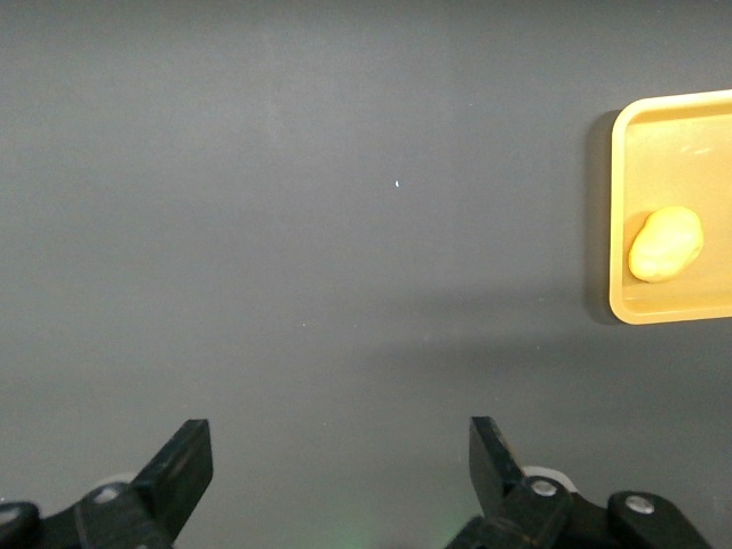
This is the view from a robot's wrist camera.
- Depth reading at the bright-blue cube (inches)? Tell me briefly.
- I can't see the bright-blue cube here.
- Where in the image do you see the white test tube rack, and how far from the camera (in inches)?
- I can't see the white test tube rack here.
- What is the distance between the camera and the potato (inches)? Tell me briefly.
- Looks like 19.9 inches.
